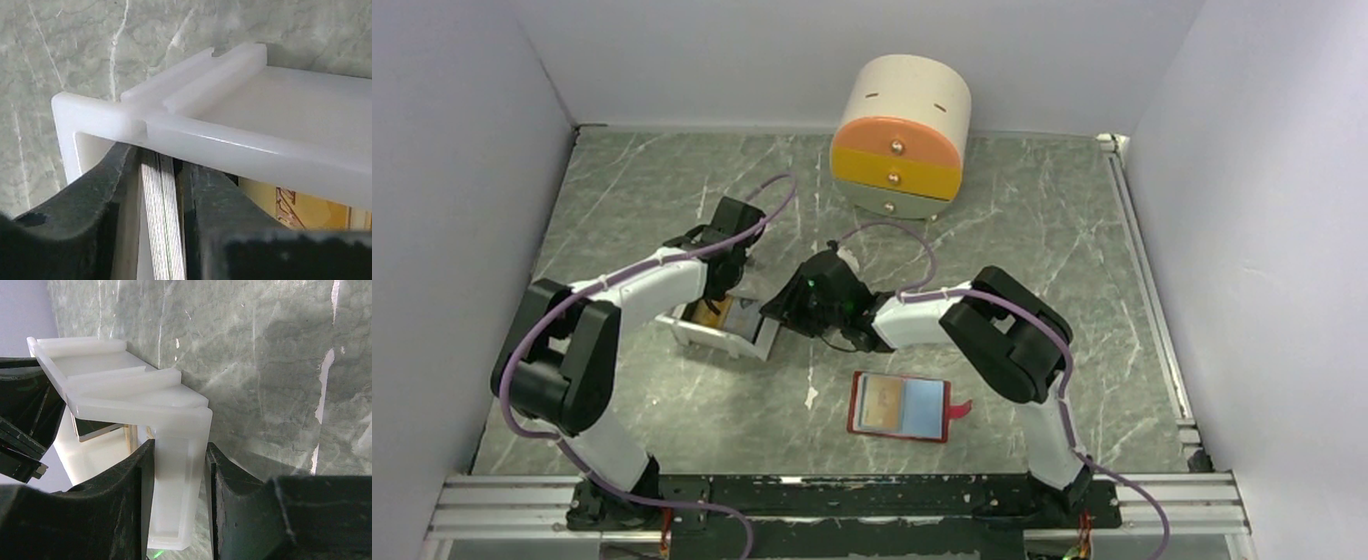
1. Is the credit cards @ 163,252 less than 2.9 centimeters away from the gripper tips or not?
1) No
2) Yes
1) No
2. How far do the fingertips need to slide left or right to match up with the white tray @ 330,128?
1) 4.1 centimeters left
2) 4.1 centimeters right
2) 4.1 centimeters right
3. Say the depth of the white tray @ 330,128.
1) 12.7 centimeters
2) 1.5 centimeters
3) 6.2 centimeters
4) 3.1 centimeters
1) 12.7 centimeters
